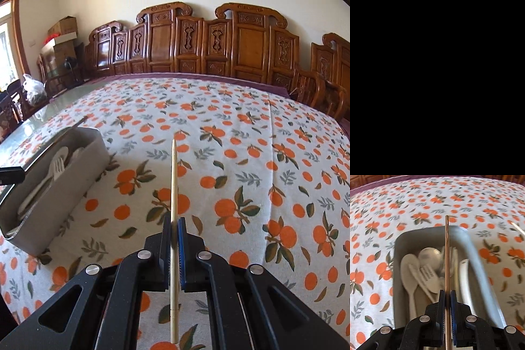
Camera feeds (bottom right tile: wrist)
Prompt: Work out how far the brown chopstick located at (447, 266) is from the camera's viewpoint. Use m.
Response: 0.146

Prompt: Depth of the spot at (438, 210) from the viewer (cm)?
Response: 34.0

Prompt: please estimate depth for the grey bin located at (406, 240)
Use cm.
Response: 21.4

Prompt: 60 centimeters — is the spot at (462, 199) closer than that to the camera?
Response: yes

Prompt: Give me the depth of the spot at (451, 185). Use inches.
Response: 18.0

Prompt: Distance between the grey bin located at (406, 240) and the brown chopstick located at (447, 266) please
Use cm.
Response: 10.3

